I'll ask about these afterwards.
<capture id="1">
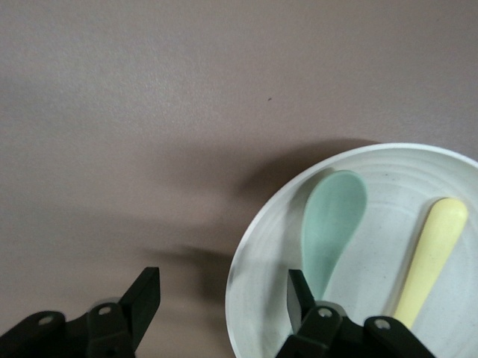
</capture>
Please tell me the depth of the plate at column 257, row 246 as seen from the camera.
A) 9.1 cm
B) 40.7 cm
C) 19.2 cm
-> C) 19.2 cm
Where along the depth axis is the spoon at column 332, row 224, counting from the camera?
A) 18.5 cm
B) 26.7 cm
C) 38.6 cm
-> A) 18.5 cm
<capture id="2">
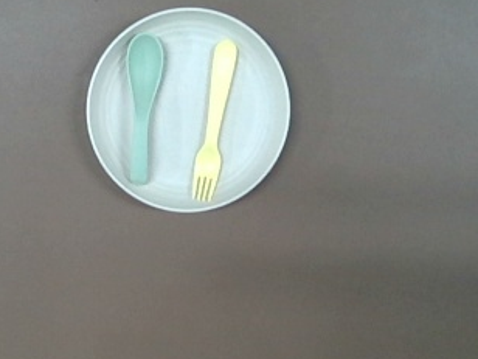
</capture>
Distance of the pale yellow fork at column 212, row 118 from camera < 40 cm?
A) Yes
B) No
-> B) No
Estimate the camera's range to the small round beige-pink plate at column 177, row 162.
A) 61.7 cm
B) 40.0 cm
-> A) 61.7 cm
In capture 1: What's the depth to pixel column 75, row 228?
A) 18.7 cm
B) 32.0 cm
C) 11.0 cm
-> A) 18.7 cm
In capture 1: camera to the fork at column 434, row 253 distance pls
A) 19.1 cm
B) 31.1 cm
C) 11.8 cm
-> A) 19.1 cm
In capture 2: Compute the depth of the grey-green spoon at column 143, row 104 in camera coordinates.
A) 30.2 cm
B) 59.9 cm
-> B) 59.9 cm
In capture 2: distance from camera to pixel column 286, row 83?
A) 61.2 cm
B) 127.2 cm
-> A) 61.2 cm
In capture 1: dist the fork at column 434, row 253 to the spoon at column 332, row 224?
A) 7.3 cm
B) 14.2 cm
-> A) 7.3 cm
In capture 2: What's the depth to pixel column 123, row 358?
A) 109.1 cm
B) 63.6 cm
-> B) 63.6 cm
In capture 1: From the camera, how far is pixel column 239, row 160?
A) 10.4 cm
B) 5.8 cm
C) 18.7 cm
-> C) 18.7 cm
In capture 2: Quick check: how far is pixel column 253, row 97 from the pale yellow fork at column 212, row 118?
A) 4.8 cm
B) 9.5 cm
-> A) 4.8 cm
